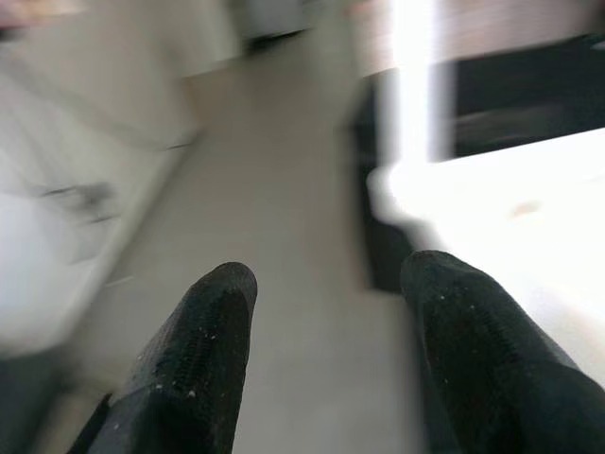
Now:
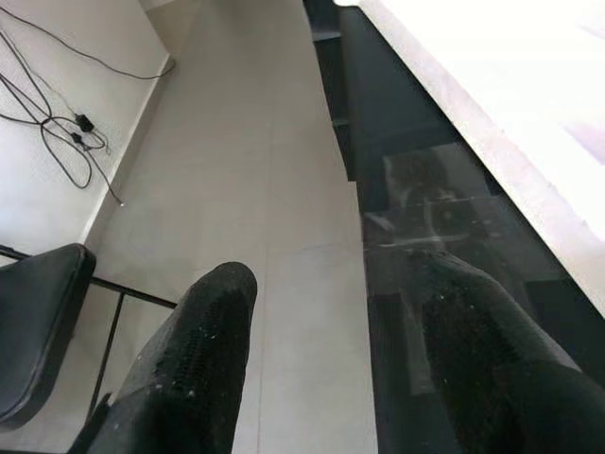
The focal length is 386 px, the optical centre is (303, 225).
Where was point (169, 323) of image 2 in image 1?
on the gripper
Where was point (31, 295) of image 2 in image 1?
out of view
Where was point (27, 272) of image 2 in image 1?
out of view
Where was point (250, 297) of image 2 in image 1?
on the gripper
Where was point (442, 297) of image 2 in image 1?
on the gripper
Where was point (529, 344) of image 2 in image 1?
on the gripper
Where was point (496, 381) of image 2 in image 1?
on the gripper
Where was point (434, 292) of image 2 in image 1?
on the gripper
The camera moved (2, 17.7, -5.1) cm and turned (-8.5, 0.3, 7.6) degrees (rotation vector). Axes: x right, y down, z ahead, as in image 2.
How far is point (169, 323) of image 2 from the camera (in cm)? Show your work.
In image 1: it moves with the camera, so can't triangulate
Estimated depth ≈ 7.6 cm
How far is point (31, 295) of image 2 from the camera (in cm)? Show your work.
In image 1: out of view, so can't triangulate
Estimated depth ≈ 85.2 cm
